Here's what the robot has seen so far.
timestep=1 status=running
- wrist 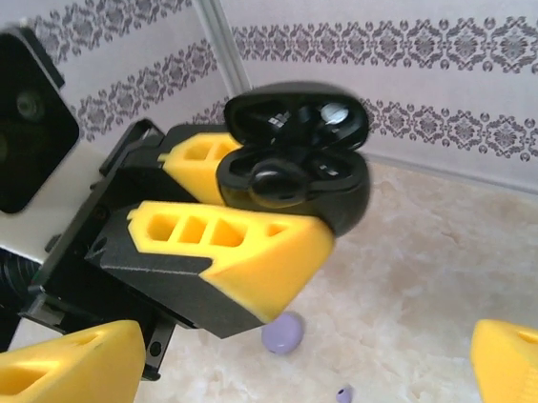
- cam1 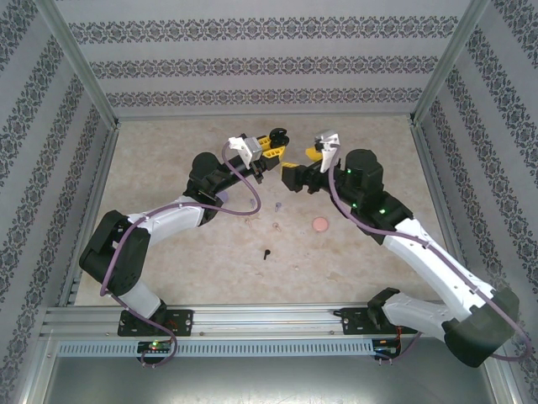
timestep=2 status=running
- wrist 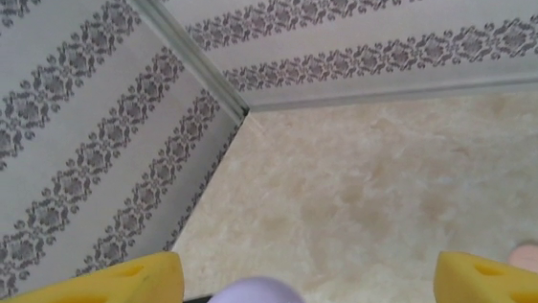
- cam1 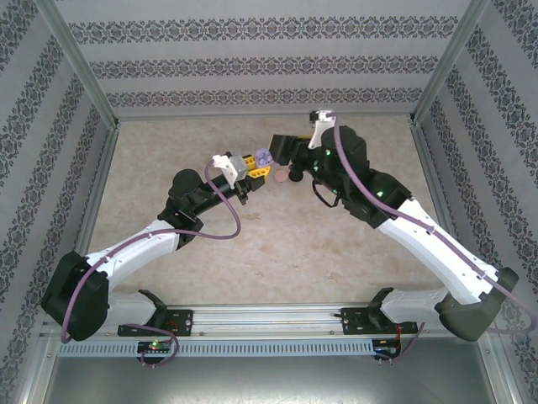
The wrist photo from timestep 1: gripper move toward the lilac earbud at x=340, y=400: 0.036 m right, 0.279 m down and 0.183 m forward
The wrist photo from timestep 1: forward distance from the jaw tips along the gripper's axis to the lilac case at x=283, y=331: 0.264 m
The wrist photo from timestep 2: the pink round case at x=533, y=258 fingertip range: 0.411 m
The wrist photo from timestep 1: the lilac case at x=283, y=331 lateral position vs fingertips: 0.025 m left
